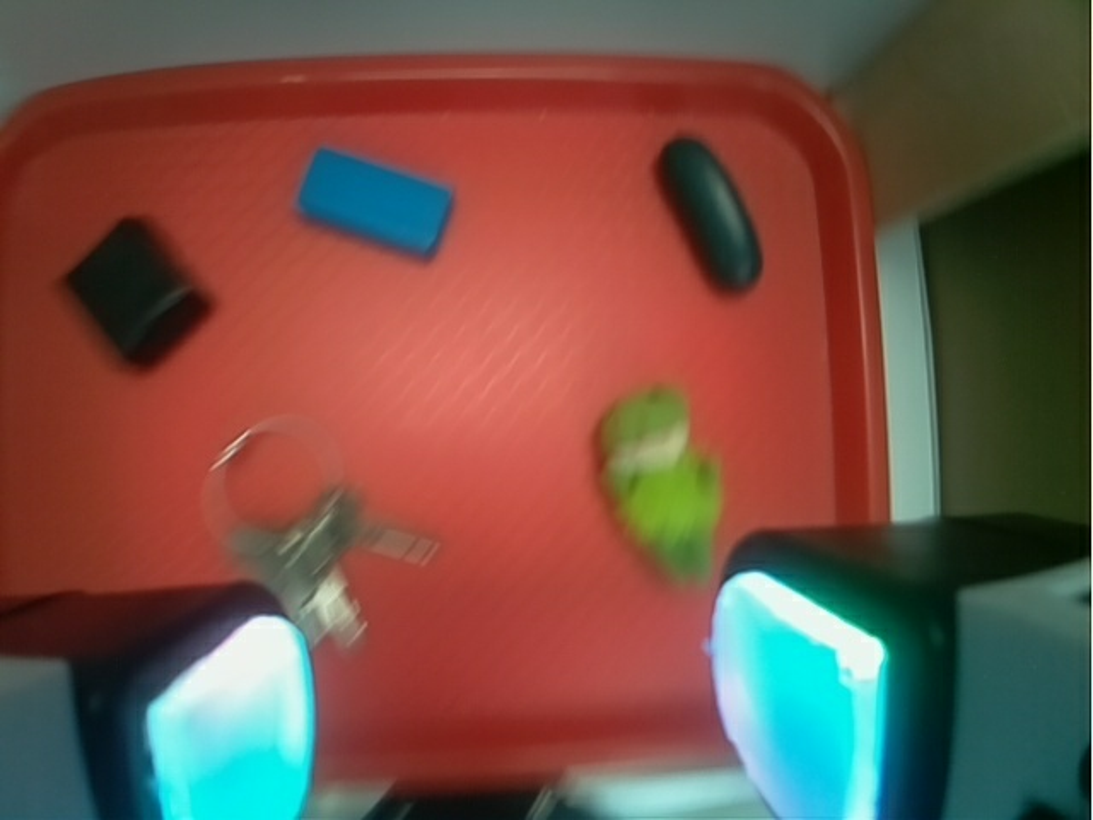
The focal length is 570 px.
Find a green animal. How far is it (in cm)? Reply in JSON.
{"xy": [666, 487], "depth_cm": 20.8}
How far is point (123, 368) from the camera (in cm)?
22.3
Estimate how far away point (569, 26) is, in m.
0.21
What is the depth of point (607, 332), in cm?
24.1
